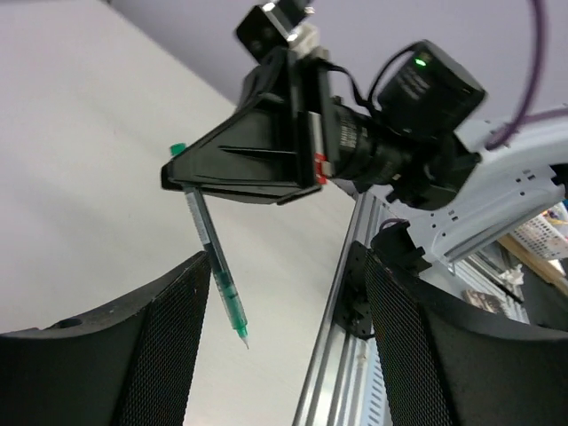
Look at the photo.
The z-distance from the camera to the spot at pixel (477,226) is 19 inches.
The spot at pixel (252,123) and the spot at pixel (477,226) are 15 inches apart.
The distance from the camera to the spot at pixel (252,123) is 9 inches.
